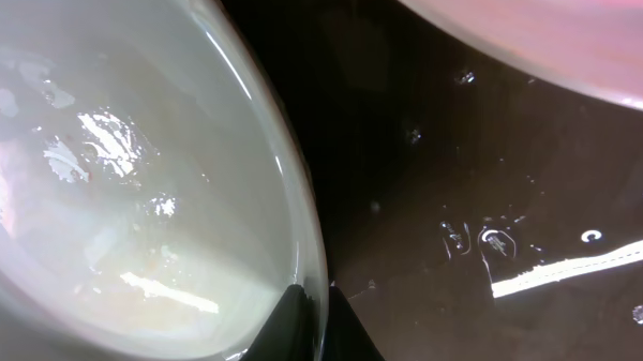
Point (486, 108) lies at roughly 7 cm from the camera.
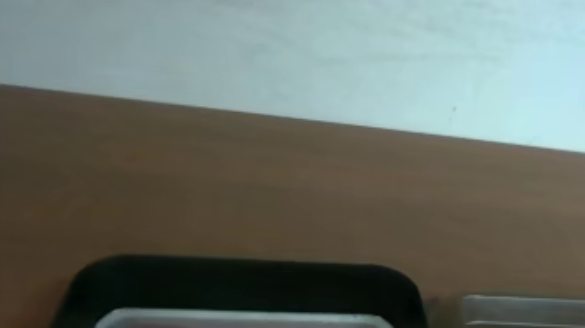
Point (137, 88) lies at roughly 64 cm from the camera.
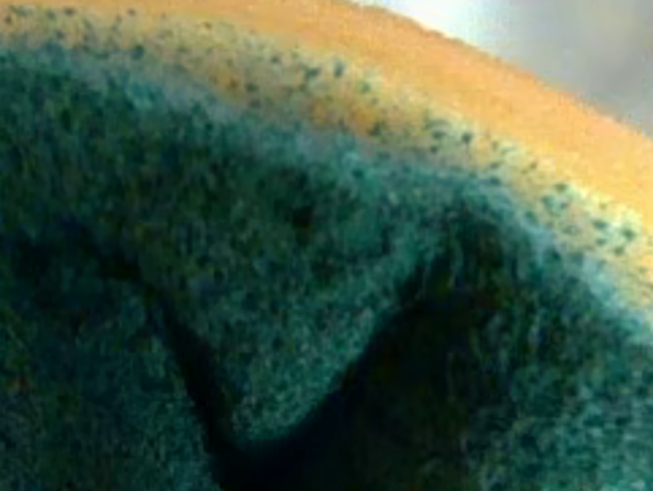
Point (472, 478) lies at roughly 6 cm from the camera.
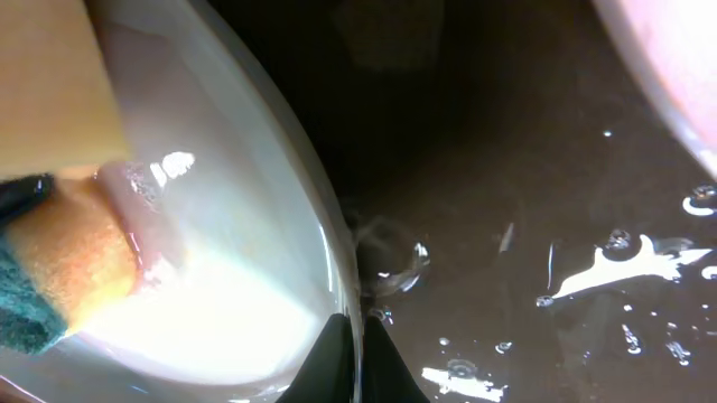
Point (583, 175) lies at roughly 7 cm from the camera.
